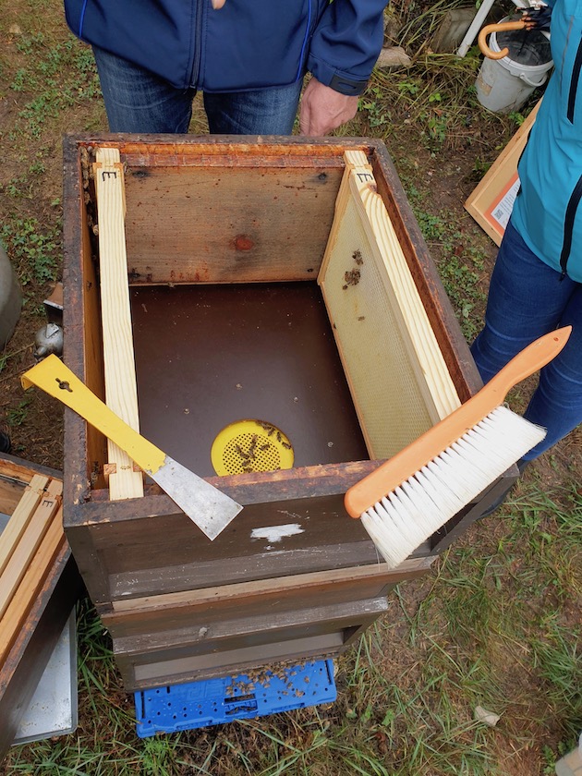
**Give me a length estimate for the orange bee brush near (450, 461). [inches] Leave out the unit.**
12.1

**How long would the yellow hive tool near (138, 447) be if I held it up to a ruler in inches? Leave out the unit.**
10.4

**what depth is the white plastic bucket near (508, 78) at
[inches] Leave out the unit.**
91.6

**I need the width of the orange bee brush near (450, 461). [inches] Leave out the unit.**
3.4

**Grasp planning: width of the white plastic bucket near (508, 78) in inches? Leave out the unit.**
10.9

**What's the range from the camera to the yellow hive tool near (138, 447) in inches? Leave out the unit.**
33.3

